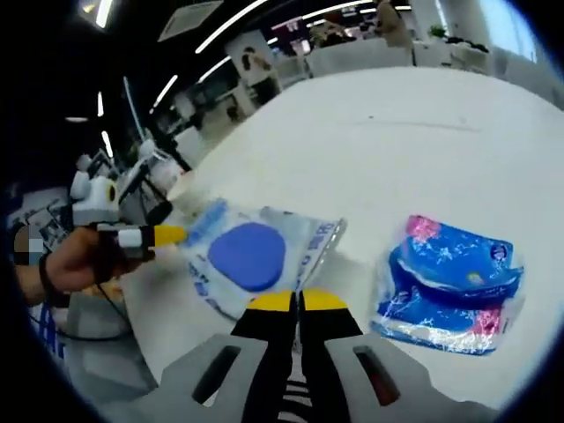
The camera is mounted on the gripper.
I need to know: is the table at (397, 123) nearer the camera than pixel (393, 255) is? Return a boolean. False
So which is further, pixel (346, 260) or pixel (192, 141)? Pixel (192, 141) is farther.
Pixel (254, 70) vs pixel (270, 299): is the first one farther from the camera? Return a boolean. True
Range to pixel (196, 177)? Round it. It's about 25cm away.
